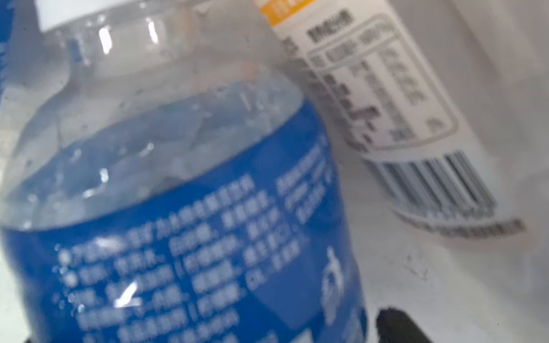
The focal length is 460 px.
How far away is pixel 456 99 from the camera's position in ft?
0.246

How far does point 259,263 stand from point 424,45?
3.9 centimetres

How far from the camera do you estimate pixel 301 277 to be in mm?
72

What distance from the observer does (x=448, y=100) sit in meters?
0.075

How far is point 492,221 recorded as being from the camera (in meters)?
0.086

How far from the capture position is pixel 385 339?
3.95 inches

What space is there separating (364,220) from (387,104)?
0.063m

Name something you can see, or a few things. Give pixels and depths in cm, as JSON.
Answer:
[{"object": "small blue-label bottle", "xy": [177, 207], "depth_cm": 6.2}]

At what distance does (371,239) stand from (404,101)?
0.067 m

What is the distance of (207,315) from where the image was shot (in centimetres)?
6.5

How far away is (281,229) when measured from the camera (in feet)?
0.227

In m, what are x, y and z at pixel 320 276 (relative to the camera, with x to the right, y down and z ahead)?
(0.006, 0.014, 0.075)

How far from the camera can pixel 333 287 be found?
0.078 meters

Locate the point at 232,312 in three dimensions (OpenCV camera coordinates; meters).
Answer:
(-0.006, 0.017, 0.067)
